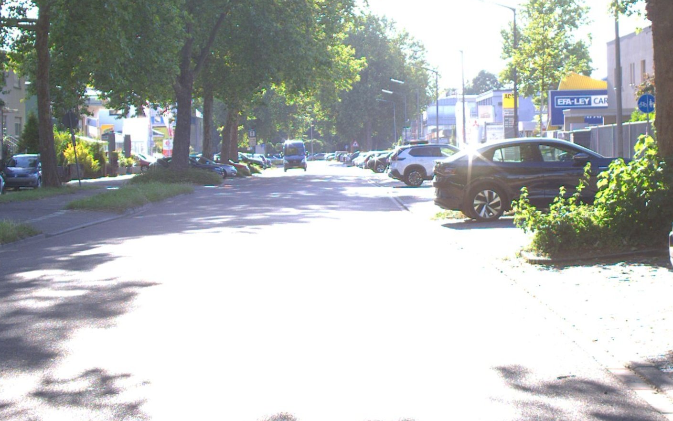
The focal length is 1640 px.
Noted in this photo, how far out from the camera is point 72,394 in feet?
31.8

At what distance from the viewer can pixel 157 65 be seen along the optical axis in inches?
2499

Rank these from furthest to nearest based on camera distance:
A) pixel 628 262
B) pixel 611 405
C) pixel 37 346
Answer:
pixel 628 262 → pixel 37 346 → pixel 611 405

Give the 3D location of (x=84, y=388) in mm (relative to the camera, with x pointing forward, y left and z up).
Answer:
(10026, 1534, -1077)

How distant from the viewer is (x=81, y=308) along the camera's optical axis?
49.8 feet

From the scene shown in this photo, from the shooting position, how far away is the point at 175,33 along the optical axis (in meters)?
63.6

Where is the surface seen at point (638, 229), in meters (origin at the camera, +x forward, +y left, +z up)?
(20.10, -3.71, -0.23)

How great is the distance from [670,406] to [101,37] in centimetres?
4609

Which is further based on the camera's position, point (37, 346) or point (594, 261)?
point (594, 261)

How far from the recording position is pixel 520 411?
9.17 meters

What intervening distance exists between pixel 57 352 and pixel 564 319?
4.61 meters

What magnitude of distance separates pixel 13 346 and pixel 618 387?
4.63m

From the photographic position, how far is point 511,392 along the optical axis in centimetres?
1000

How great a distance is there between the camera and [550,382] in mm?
10395

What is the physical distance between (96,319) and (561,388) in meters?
5.38

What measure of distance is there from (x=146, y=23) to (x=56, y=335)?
47.8m

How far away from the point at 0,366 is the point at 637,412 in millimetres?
4342

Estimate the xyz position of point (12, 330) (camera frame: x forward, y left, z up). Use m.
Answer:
(13.46, 2.65, -0.98)

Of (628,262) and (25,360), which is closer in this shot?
(25,360)

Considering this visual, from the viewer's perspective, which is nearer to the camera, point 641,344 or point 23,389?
point 23,389

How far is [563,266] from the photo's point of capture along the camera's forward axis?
1938cm

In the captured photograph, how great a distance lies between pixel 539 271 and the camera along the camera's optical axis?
1913 centimetres

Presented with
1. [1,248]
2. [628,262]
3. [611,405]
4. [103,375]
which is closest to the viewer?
[611,405]
